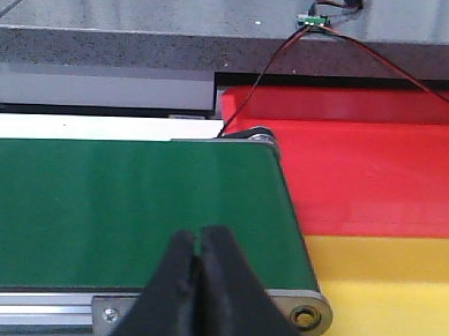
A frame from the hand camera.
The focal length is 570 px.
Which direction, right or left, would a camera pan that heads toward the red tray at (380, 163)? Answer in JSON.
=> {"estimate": "right"}
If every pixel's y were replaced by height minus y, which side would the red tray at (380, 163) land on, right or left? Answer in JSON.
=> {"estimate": "right"}
